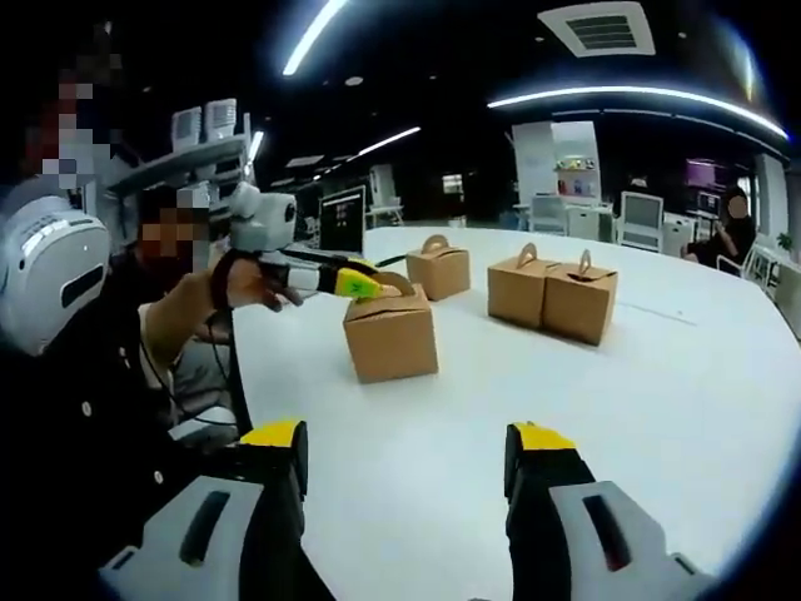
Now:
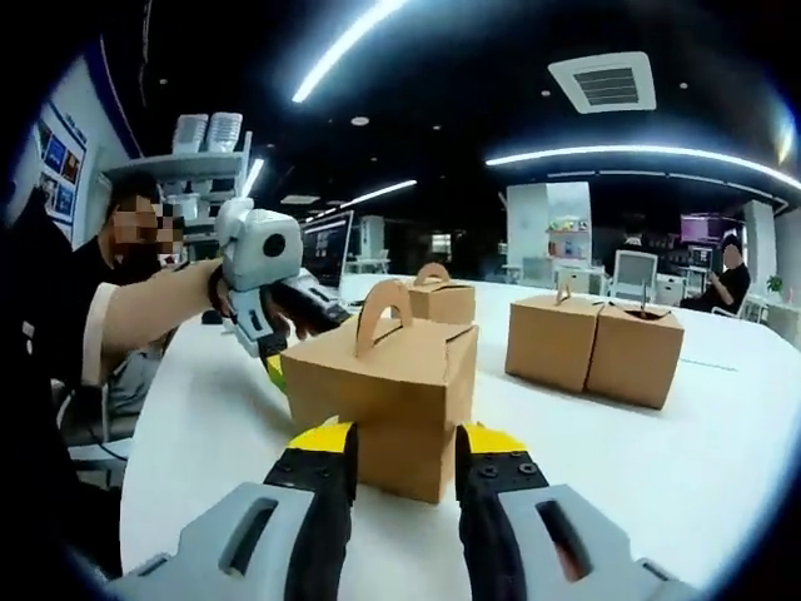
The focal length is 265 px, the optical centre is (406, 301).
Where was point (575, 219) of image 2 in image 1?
[582, 158]
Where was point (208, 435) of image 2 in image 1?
[298, 378]
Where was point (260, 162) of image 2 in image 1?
[260, 134]
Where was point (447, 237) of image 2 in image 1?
[458, 177]
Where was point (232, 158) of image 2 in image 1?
[233, 142]
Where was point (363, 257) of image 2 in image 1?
[376, 206]
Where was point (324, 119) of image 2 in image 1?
[318, 84]
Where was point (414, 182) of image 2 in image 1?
[418, 129]
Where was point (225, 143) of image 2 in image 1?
[224, 128]
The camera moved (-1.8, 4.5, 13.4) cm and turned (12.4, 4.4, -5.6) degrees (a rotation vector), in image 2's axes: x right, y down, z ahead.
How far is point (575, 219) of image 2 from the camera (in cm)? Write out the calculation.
Same point in image 1: (582, 158)
Lens distortion: too large to triangulate
Estimated depth: about 326.4 cm
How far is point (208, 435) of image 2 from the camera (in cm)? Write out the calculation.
Same point in image 1: (298, 378)
Lens distortion: too large to triangulate
Estimated depth: about 15.3 cm
